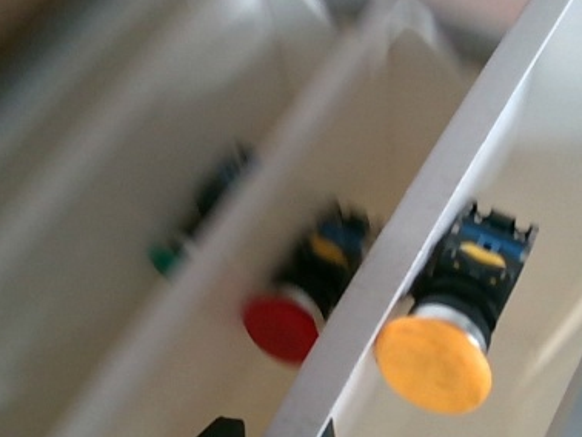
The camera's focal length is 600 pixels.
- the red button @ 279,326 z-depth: 0.245m
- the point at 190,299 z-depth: 0.207m
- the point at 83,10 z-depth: 0.292m
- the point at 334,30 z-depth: 0.279m
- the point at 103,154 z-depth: 0.238m
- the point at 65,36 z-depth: 0.287m
